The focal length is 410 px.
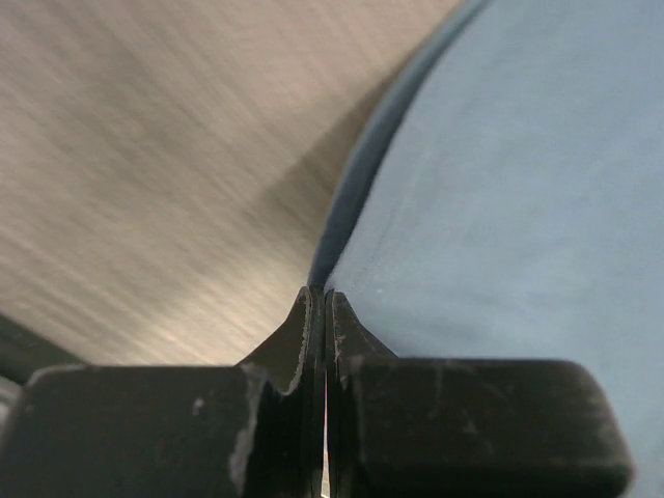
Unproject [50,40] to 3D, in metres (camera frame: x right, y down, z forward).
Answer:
(-0.122, -0.091, 0.174)

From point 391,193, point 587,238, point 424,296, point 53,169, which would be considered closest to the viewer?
point 53,169

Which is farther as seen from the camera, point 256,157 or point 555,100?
point 555,100

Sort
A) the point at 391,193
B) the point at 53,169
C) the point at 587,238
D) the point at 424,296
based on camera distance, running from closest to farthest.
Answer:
the point at 53,169, the point at 391,193, the point at 424,296, the point at 587,238

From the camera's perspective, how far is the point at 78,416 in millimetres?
32

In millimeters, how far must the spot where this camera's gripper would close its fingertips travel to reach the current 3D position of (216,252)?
98

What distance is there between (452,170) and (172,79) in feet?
0.554

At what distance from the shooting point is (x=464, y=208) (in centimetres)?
26.8

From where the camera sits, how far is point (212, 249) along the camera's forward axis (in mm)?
223

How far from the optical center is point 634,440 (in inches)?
17.14

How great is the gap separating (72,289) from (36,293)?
1.5 centimetres

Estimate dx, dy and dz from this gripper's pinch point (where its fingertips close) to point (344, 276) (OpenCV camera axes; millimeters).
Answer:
(10, -3, 89)

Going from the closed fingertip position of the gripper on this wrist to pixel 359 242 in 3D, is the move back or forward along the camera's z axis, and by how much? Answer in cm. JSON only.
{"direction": "forward", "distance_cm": 9.2}

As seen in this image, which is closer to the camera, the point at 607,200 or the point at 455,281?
the point at 455,281

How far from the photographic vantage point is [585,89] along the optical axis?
0.291 metres

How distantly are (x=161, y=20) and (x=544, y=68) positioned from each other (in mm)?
238

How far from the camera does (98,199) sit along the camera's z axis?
0.642 feet

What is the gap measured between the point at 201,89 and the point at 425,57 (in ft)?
0.429

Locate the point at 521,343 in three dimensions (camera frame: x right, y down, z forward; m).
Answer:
(0.148, 0.073, 0.318)

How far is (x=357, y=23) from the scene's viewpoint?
0.723 feet

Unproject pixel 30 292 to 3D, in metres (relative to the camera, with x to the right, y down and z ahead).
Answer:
(-0.146, 0.020, 0.195)

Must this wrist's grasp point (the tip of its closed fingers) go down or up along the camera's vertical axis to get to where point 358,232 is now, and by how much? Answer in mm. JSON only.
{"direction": "up", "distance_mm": 29}

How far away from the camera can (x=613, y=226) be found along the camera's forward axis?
338 mm

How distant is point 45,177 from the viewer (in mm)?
185

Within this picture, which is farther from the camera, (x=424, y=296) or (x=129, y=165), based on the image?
(x=424, y=296)

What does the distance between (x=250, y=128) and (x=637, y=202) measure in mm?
331

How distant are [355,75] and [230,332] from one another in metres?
0.164
